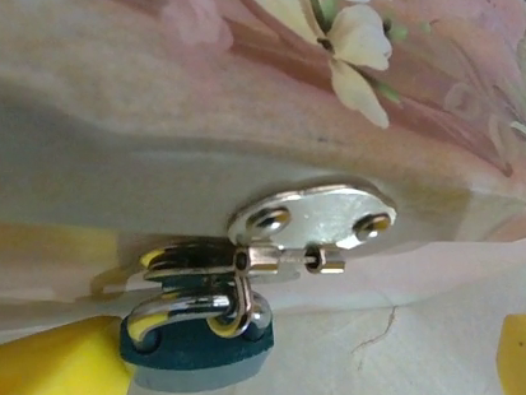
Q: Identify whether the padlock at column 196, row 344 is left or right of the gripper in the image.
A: left
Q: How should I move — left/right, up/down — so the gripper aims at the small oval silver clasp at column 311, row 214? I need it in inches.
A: 0.0 inches to the left / 1.6 inches up
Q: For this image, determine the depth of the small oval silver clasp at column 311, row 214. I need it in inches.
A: 2.3 inches
